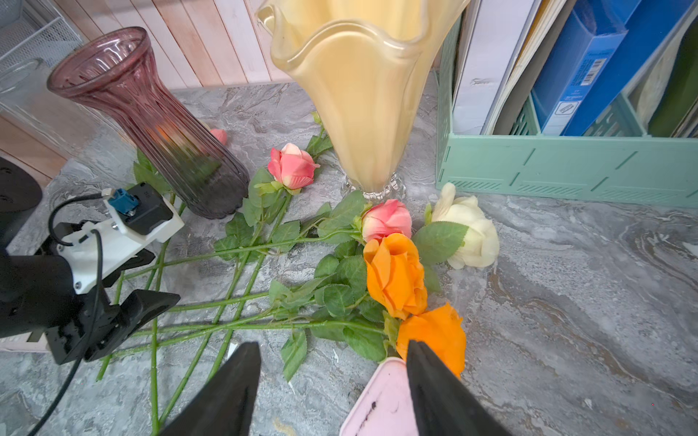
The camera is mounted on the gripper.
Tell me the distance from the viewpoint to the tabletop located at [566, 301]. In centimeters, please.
25.1
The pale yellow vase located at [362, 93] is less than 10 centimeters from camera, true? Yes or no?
No.
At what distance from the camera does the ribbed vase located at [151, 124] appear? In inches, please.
10.4
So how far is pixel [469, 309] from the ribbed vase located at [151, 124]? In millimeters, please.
393
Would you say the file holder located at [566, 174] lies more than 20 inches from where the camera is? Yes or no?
No.
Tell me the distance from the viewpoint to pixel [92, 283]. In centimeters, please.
21.5
